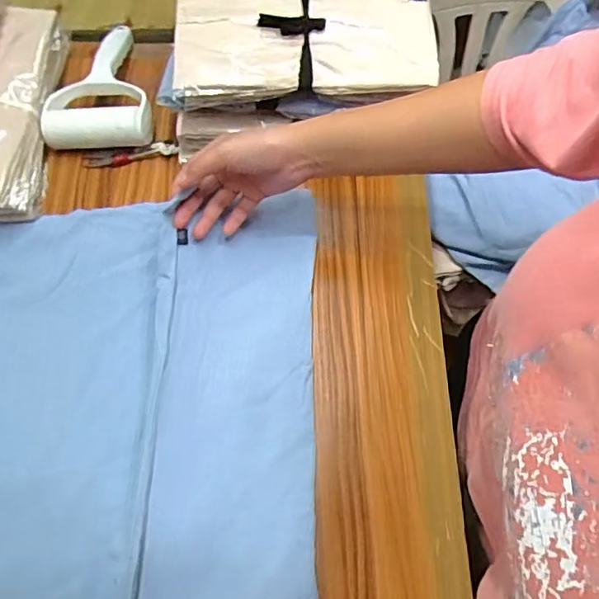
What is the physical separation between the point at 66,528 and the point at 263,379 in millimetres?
204

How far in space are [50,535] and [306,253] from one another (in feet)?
1.12

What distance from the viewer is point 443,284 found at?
0.84m

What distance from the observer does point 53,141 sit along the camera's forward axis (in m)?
0.57

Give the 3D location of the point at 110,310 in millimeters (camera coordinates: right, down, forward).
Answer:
(-188, 11, 516)

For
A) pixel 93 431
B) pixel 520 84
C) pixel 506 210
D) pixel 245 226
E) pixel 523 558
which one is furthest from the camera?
pixel 506 210

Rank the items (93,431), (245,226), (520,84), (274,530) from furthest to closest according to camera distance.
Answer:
1. (245,226)
2. (93,431)
3. (274,530)
4. (520,84)

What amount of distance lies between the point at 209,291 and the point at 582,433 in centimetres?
35.3

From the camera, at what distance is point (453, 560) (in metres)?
0.44

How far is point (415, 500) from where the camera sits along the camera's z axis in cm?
45.5

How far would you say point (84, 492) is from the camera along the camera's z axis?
44.5cm

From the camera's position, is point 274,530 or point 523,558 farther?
point 274,530

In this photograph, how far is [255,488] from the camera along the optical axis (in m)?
0.44

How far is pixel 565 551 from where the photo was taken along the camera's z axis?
20.6 cm

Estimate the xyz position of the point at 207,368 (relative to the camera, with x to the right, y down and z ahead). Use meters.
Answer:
(-0.084, 0.063, 0.472)

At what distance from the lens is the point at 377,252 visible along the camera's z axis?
55.1cm

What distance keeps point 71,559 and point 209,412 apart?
15.9 cm

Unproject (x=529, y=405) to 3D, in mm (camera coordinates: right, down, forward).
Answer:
(108, 50, 244)

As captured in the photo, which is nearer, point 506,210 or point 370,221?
point 370,221

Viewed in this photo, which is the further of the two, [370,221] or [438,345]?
[370,221]

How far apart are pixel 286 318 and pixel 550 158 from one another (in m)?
0.27

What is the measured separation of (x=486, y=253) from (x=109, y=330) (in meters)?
0.56

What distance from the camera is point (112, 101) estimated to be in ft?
1.94
